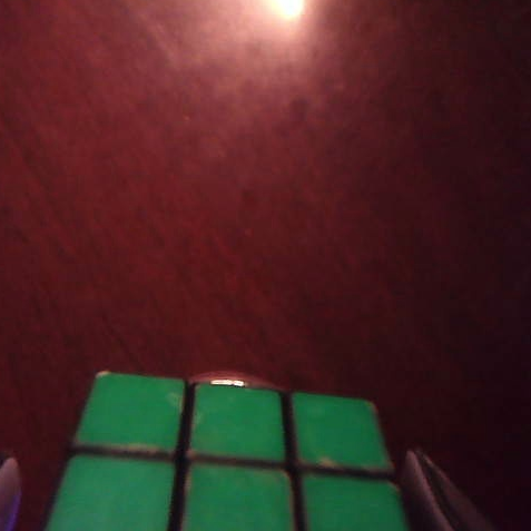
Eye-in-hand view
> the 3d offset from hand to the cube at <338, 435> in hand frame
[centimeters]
To land the fingertips on the cube at <338, 435>, translate the gripper 2.3 cm right, 0.6 cm up and 0.1 cm forward.
